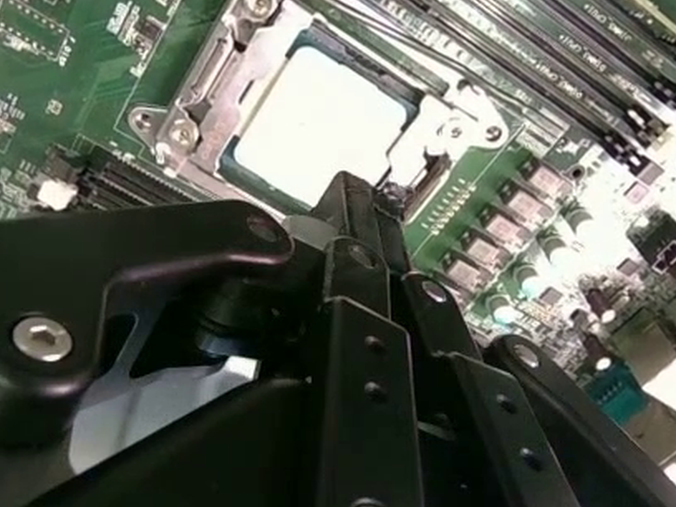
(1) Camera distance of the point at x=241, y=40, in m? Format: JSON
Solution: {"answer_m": 0.189}
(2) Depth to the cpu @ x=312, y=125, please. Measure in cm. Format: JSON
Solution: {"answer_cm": 19.5}
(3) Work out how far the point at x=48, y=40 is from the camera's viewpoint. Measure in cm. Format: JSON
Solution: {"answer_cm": 18.9}
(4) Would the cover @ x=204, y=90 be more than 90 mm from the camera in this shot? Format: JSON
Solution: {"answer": true}
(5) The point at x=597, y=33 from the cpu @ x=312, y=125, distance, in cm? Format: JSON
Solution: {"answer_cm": 8.6}
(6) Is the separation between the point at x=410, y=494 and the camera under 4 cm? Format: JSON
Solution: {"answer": false}
